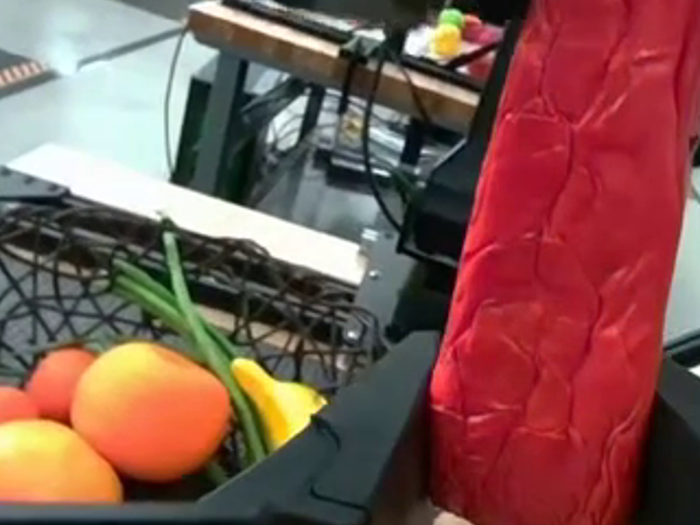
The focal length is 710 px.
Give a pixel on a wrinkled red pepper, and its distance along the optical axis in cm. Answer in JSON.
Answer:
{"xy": [582, 197], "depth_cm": 7.6}

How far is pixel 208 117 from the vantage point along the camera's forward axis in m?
1.695

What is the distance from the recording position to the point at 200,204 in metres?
0.704

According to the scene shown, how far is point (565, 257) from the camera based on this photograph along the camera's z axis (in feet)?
0.253

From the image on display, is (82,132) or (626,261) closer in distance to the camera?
(626,261)

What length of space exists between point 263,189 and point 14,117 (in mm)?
1111

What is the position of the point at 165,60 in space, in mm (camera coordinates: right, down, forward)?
(-942, -1058, 3862)

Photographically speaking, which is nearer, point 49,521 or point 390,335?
point 49,521

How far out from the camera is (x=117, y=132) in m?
2.955

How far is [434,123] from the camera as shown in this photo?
1.502 metres

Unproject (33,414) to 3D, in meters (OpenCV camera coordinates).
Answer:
(-0.154, 0.075, 0.381)

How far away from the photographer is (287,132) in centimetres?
249.0

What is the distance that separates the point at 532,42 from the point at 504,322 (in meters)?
0.032

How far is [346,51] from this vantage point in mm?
1505

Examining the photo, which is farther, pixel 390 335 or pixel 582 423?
pixel 390 335

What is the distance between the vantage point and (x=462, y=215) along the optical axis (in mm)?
505

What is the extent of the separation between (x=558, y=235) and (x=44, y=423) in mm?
330
